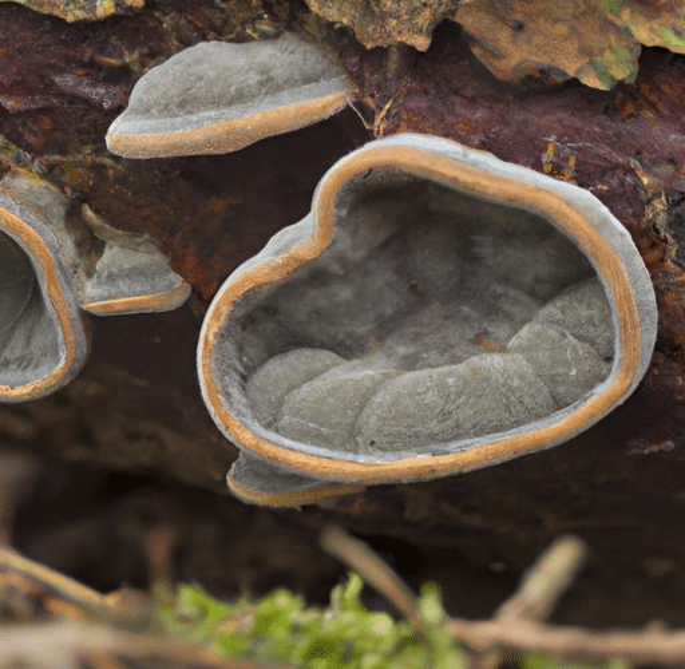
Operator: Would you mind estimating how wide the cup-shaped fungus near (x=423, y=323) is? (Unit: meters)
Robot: Approx. 0.057 m
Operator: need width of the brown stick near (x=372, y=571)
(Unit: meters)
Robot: Approx. 0.003 m
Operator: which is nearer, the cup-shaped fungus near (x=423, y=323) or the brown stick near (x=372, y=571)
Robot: The brown stick
